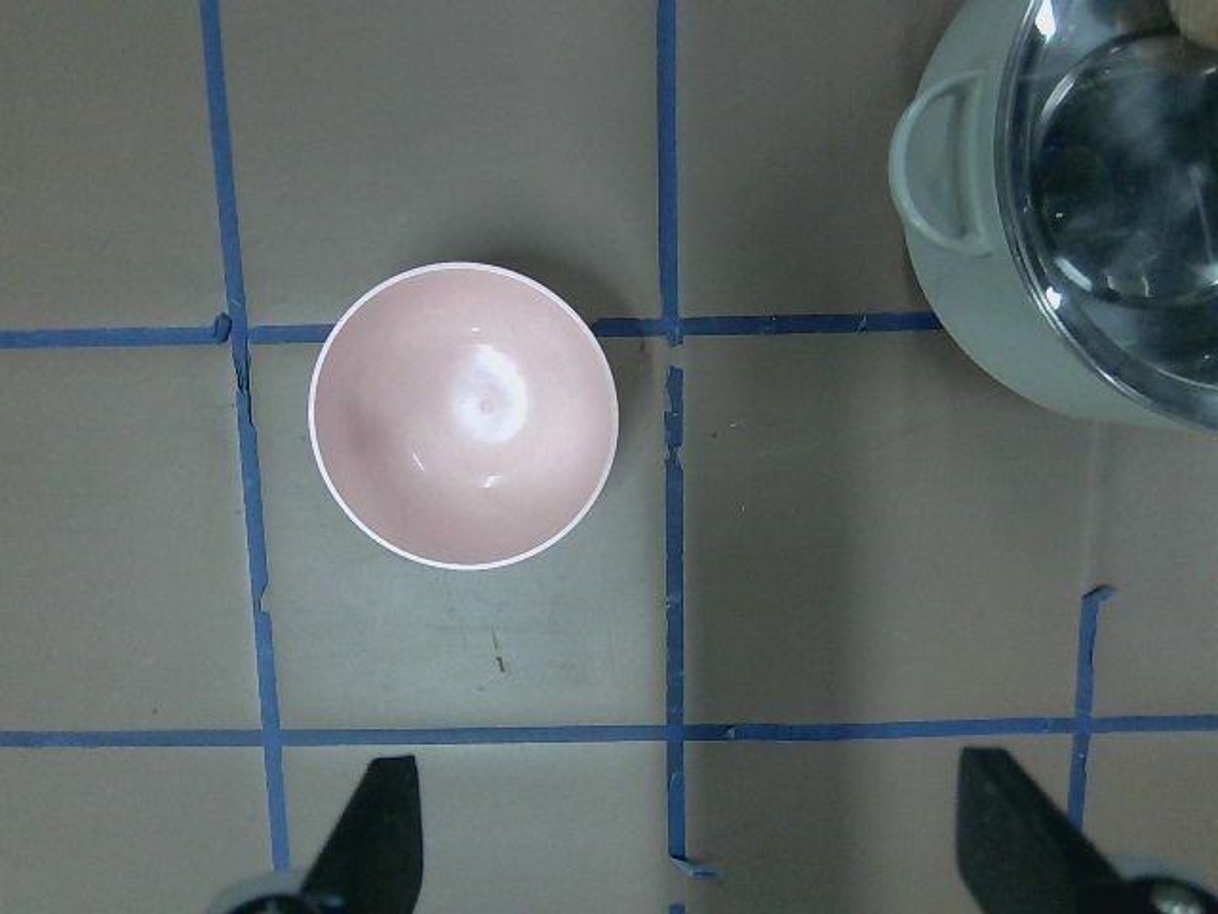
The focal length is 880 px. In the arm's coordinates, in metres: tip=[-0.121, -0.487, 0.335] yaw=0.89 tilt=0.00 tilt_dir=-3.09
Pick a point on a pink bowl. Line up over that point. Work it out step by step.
Pink bowl: at (463, 398)
Going straight down, the gripper lands at: (642, 495)
Offset right in the picture ~ -0.097 m
Offset up in the picture ~ 0.058 m
Picture right, in the arm's axes = (cos(yaw), sin(yaw)) = (cos(0.89), sin(0.89)) = (0.629, 0.777)
Picture up, in the arm's axes = (-sin(yaw), cos(yaw)) = (-0.777, 0.629)
Move = offset right * picture right + offset up * picture up = -0.097 * (0.629, 0.777) + 0.058 * (-0.777, 0.629) = (-0.106, -0.039) m
New position = tip + move = (-0.121, -0.487) + (-0.106, -0.039) = (-0.227, -0.526) m
Length of the move = sqrt((-0.106)**2 + (-0.039)**2) = 0.113 m
Lined up already (within 0.02 m)? 0.113 >= 0.02, so no
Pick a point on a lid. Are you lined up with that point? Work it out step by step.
Lid: at (1110, 99)
Going straight down, the gripper lands at: (642, 495)
Offset right in the picture ~ 0.228 m
Offset up in the picture ~ 0.195 m
Picture right, in the arm's axes = (cos(yaw), sin(yaw)) = (cos(0.89), sin(0.89)) = (0.629, 0.777)
Picture up, in the arm's axes = (-sin(yaw), cos(yaw)) = (-0.777, 0.629)
Move = offset right * picture right + offset up * picture up = 0.228 * (0.629, 0.777) + 0.195 * (-0.777, 0.629) = (-0.008, 0.300) m
New position = tip + move = (-0.121, -0.487) + (-0.008, 0.300) = (-0.129, -0.187) m
Length of the move = sqrt((-0.008)**2 + 0.300**2) = 0.300 m
Lined up (within 0.02 m)? 0.300 >= 0.02, so no
